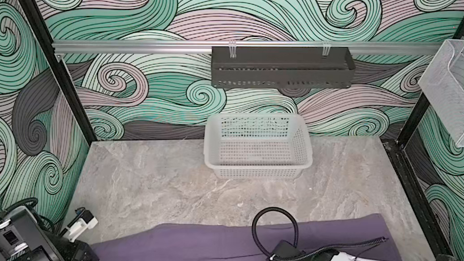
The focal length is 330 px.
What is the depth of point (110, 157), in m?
1.19
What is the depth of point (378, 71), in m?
1.06
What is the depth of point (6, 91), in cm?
82.0
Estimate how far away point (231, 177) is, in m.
1.11
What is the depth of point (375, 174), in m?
1.15
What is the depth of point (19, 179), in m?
0.87
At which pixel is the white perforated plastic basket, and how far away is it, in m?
(235, 145), 1.219 m
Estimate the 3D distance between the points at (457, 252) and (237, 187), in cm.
70.0
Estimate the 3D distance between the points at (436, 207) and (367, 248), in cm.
68.6
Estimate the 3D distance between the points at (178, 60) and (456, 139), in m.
0.82
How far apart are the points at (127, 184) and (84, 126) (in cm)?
29.1
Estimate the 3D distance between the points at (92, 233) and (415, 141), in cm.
115.8
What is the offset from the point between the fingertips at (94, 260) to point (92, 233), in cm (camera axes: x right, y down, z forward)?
-3.3, -6.3, 6.5
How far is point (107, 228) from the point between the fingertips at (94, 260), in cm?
11.2
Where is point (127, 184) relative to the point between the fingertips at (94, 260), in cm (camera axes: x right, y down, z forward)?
3.0, -20.5, 19.0
